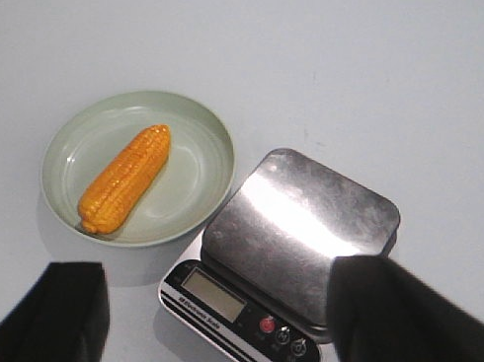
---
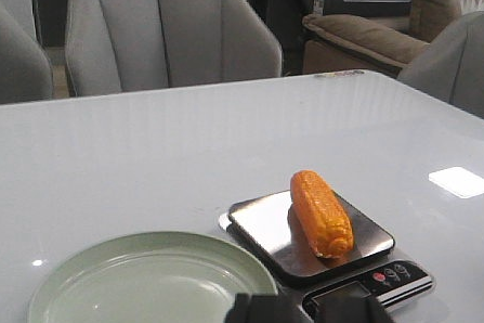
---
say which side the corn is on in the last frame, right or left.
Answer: Right.
